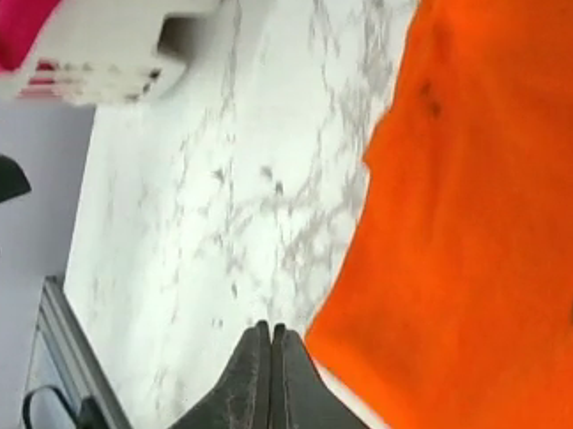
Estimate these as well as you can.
What is the depth value of the surface at 13,285? No need to be exact. approximately 34 in
Along the viewing direction, how far away is the surface at 204,274? No need to be exact. approximately 21 in
What's the z-distance of the surface at 78,112 from the camera? No need to be exact. approximately 32 in
What's the straight distance from the surface at 204,274 over to the surface at 529,218? No need to be exact. approximately 12 in
how far away is the surface at 554,368 from the surface at 78,112
No need to be exact. approximately 27 in
Which has more distance from the camera: the surface at 453,177 or the surface at 296,122? the surface at 296,122
